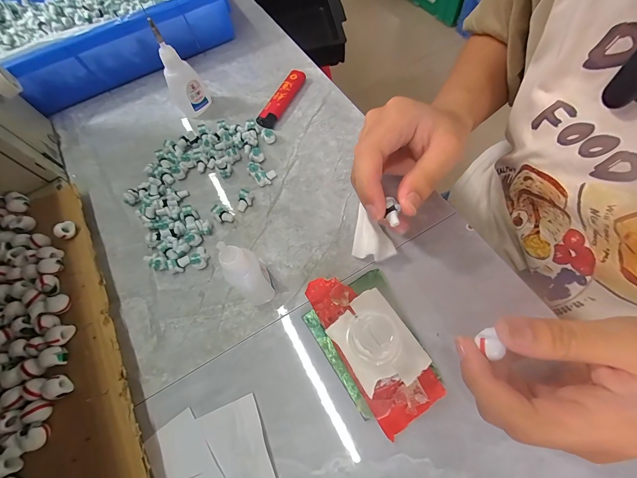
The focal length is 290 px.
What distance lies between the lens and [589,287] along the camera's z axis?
237 millimetres

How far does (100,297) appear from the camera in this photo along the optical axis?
22.2cm

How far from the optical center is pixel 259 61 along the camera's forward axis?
344 millimetres

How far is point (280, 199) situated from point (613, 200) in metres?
0.244

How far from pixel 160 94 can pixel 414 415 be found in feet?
1.323

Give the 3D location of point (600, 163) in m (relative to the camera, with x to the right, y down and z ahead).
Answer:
(0.193, -0.051, 0.196)

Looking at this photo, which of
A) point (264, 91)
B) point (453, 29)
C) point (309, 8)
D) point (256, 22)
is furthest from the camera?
point (453, 29)

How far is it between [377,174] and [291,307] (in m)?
0.116

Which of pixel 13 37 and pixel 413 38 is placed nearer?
pixel 13 37

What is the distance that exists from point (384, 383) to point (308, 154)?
0.204 metres

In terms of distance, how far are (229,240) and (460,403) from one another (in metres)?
0.206

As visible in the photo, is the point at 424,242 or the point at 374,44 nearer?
the point at 424,242

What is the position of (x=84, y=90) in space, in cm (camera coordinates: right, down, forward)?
(-27.5, -17.4, 33.6)

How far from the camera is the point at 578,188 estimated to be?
0.697 ft

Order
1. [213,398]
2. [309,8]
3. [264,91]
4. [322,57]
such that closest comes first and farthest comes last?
[213,398], [264,91], [322,57], [309,8]

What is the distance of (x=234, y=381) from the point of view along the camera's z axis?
0.658 feet

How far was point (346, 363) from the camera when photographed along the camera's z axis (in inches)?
7.64

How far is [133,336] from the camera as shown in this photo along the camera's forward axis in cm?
22.2

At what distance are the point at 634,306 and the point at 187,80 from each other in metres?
0.426

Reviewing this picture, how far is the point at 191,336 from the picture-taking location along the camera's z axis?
21.6cm

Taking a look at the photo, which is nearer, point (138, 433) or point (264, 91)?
point (138, 433)

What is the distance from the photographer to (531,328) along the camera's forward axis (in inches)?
5.41

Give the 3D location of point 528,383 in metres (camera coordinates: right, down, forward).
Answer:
(0.114, 0.079, 0.156)
